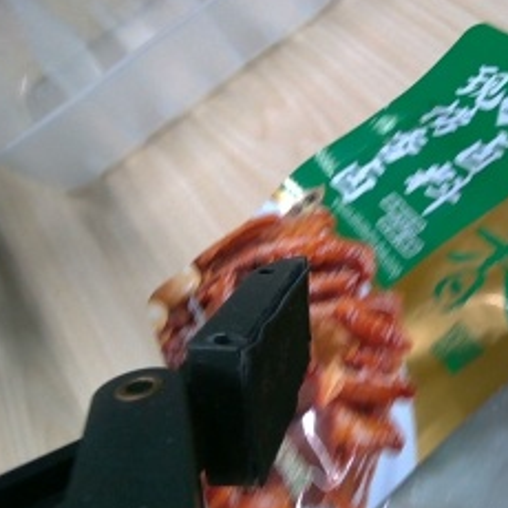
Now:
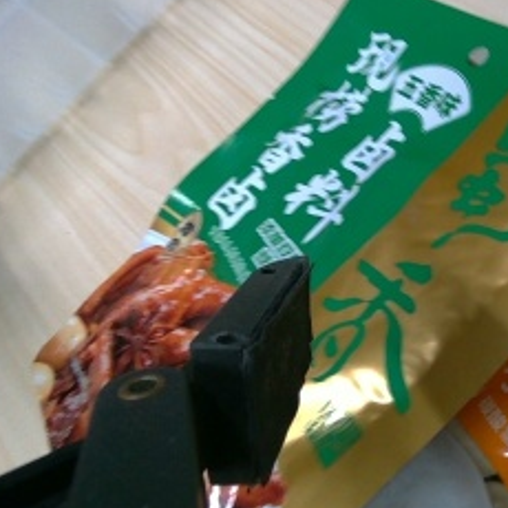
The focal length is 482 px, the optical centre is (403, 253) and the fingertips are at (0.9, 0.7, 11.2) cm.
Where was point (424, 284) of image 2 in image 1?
out of view
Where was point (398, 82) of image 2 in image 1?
[504, 104]
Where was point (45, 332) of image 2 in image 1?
[161, 276]
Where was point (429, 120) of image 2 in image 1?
out of view
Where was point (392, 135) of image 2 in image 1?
[499, 141]
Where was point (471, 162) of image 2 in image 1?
out of view
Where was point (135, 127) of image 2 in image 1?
[261, 118]
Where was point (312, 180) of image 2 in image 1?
[428, 169]
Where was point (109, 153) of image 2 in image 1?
[234, 136]
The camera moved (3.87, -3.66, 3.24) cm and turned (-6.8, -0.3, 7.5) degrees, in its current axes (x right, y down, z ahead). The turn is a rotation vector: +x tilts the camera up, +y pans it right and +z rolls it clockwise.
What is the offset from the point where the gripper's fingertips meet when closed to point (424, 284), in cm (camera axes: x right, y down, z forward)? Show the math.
Same point in image 1: out of view, so can't triangulate
Depth by eye ≈ 13.1 cm
Right of the camera = (x − centre x) × depth ÷ focal length = (424 − 403) × 13.1 ÷ 482 = 0.6 cm
Down from the camera = (y − centre y) × depth ÷ focal length = (284 − 253) × 13.1 ÷ 482 = 0.8 cm
From the fingertips = (right, down, depth) − fingertips = (0.6, 0.8, 13.1) − (0.9, 0.7, 11.2) = (-0.3, 0.1, 1.9) cm
Would closing now pinch that exact spot? no
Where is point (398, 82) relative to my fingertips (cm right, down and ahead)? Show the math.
Same point in image 1: (504, 104)
Lens distortion: small
Corrected for the turn = (504, 104) rotated by (6.8, 0.3, -7.5) degrees = (486, 26)
Shift in x = 486 − 398 = 88 px
Pixels from centre = 486 − 403 = 83 px
Depth = (focal length × move right − pixels from centre × move ahead) ÷ shift = (482 × 3.87 − 83 × 3.24) ÷ 88 = (1865.34 − 268.92) ÷ 88 = 1596.42 ÷ 88 = 18.1 cm
Right of the camera = (x − centre x) × depth ÷ focal length = (398 − 403) × 18.1 ÷ 482 = -0.2 cm
Down from the camera = (y − centre y) × depth ÷ focal length = (82 − 253) × 18.1 ÷ 482 = -6.4 cm
From the fingertips = (right, down, depth) − fingertips = (-0.2, -6.4, 18.1) − (0.9, 0.7, 11.2) = (-1.1, -7.1, 6.9) cm
Would closing now pinch that exact spot? no
